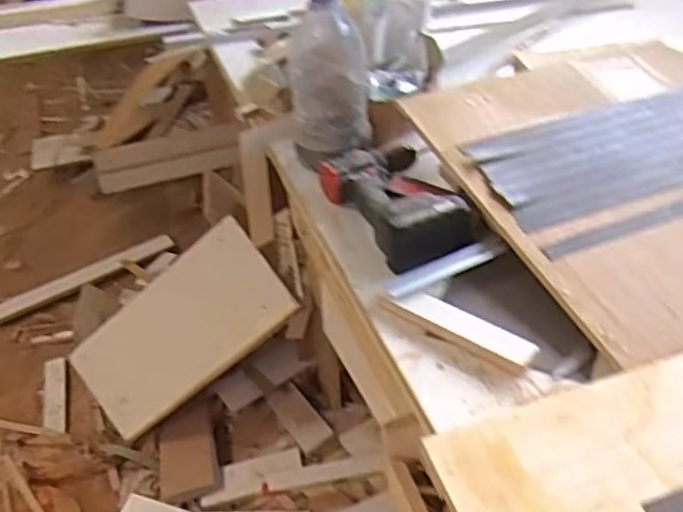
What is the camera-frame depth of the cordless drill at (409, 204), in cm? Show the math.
Opposite edges: (352, 150), (446, 255)
True size across the line of sight ~ 19.2 cm
Size in pixels = sqrt((446 - 352)**2 + (255 - 150)**2) = 141 px
Focal length ~ 670 px
Depth = focal length * true size / size in pixels = 670 * 19.2 / 141 = 91.2 cm
